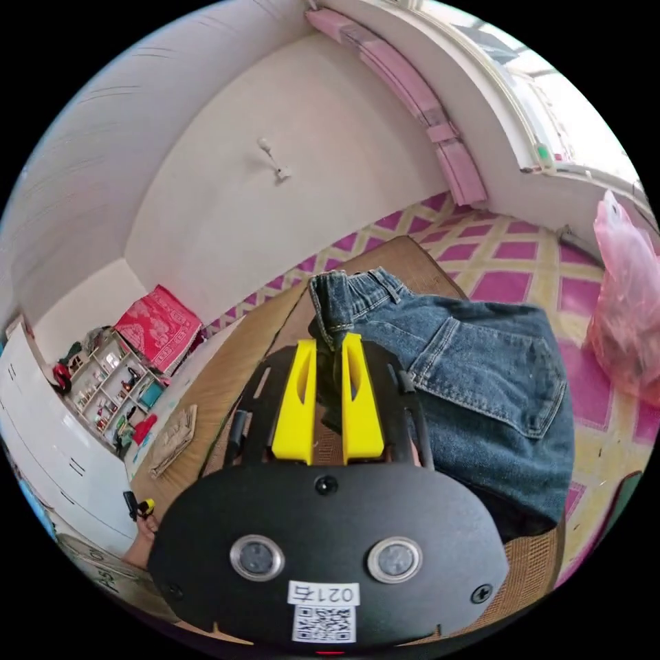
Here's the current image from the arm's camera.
### Distance of the surface at (473, 195) from the lens?
102 cm

### The surface at (205, 268) is it farther from camera than the surface at (339, 192)? Yes or no?
yes

### Given the surface at (177, 386) and the surface at (321, 207), return the one closer to the camera.
the surface at (321, 207)

### Need depth of the surface at (246, 243) from the camera.
190 cm

### How far is it from the surface at (246, 243) over to the surface at (177, 386)?
188 cm

